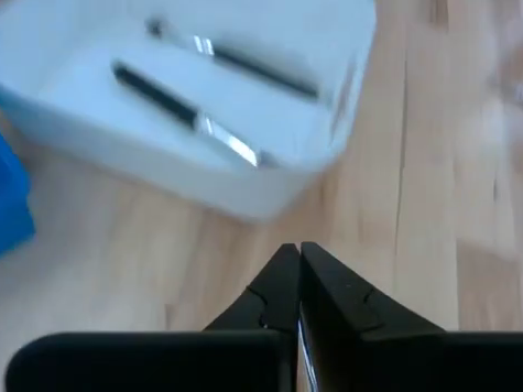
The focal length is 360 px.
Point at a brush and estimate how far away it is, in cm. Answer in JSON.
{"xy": [161, 30], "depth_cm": 26.4}
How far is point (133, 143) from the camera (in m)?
0.168
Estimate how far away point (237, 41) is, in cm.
25.9
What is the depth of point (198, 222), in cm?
21.1
